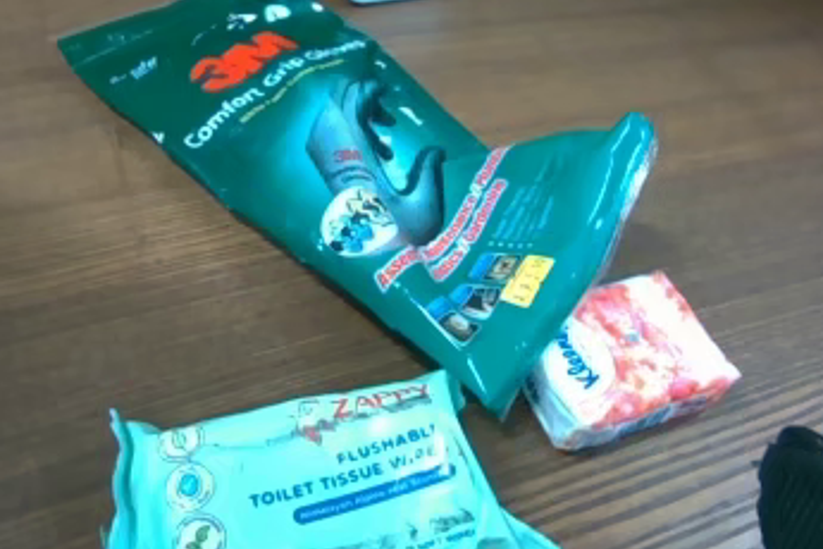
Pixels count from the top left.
> How far away from the viewer does the green packet at (454,230) sit? Roughly is fine.
13 inches
> Gripper needs to go left or right to reach the green packet at (454,230)?
right
